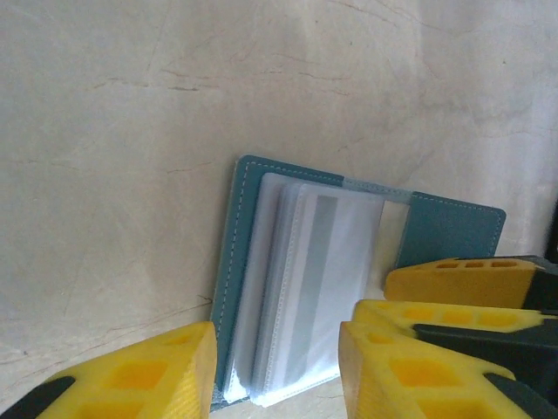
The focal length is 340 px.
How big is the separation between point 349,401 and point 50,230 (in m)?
0.095

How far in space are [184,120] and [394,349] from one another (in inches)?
3.65

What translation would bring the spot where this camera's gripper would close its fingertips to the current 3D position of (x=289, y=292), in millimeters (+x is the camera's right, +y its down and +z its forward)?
(5, -1, 50)

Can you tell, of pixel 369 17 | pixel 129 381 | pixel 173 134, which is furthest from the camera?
pixel 369 17

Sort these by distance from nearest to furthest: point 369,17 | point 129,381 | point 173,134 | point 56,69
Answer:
point 129,381
point 56,69
point 173,134
point 369,17

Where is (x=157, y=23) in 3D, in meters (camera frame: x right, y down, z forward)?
(-0.036, -0.058, 0.105)

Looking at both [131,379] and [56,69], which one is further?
[56,69]

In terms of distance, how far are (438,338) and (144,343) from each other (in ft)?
0.265

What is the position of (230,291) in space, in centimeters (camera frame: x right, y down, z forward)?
(-1.7, 3.2, 13.5)

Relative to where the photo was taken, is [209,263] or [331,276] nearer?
[209,263]

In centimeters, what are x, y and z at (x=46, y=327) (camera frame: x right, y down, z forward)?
(-7.0, 3.6, 10.4)

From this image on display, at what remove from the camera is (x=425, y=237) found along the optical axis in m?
0.209

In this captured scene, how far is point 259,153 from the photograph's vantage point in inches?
5.32

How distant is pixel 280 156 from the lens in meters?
0.141

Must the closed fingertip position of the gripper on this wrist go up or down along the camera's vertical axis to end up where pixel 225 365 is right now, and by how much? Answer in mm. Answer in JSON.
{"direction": "down", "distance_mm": 27}

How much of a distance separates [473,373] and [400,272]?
11.4 cm

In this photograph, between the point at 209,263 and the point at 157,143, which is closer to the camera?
the point at 157,143

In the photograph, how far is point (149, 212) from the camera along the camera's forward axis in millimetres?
115

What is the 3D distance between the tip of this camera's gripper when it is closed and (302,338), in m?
0.065

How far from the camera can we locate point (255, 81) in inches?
5.04

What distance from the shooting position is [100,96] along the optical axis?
10.0 centimetres

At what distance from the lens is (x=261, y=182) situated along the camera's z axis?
0.436ft

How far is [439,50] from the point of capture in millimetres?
189

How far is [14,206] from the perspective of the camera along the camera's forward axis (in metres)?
0.093

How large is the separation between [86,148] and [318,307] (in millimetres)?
112

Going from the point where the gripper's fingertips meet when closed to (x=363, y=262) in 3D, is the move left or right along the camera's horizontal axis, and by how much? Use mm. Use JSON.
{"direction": "right", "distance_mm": 43}

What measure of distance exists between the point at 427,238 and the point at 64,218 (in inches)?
7.56
